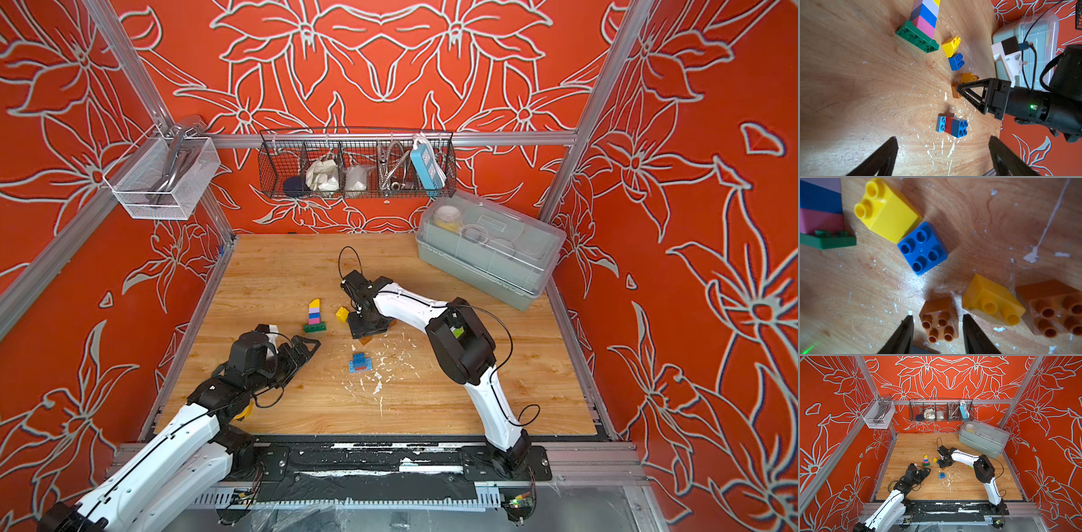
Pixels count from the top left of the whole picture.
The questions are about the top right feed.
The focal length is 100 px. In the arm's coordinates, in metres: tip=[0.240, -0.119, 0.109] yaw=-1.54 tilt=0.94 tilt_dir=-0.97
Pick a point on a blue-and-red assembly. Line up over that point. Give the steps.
Blue-and-red assembly: pixel (952, 126)
Where the gripper would land: (898, 118)
Offset right in the image ~ 0.096 m
Offset up in the image ~ -0.031 m
Image right, in the arm's axes = (cos(yaw), sin(yaw)) = (cos(-1.54), sin(-1.54)) = (0.031, -1.000)
Image up, in the arm's axes = (-sin(yaw), cos(yaw)) = (1.000, 0.031)
Move = offset right * image right + offset up * image up = 0.096 * (0.031, -1.000) + (-0.031) * (1.000, 0.031) = (-0.028, -0.097) m
Goal = tip + move = (0.240, -0.119) + (-0.028, -0.097) = (0.212, -0.216) m
Length of the move = sqrt((-0.028)**2 + (-0.097)**2) = 0.101 m
Already lined up (within 0.02 m)? 0.101 >= 0.02, so no
